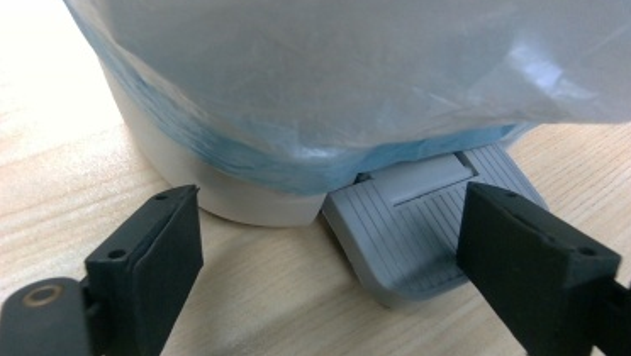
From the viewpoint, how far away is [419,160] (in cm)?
10.8

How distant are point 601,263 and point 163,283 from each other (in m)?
0.08

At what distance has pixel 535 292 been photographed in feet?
0.23

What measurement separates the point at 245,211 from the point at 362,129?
2.22 inches

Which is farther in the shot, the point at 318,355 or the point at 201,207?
the point at 201,207

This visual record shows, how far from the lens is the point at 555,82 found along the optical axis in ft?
0.18

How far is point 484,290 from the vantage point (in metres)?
0.09

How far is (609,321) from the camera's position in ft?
0.20

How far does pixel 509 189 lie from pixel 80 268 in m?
0.13

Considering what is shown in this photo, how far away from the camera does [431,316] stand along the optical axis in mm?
116

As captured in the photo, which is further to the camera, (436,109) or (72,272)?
(72,272)

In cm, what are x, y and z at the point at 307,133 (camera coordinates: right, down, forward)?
(-0.1, -0.8, 6.7)

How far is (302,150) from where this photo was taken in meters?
0.07

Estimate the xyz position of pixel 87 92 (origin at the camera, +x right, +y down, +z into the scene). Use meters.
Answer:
(-0.092, -0.035, 0.144)

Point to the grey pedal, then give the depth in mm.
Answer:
[429, 226], 100 mm

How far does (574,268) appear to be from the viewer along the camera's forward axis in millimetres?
63

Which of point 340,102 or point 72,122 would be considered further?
point 72,122
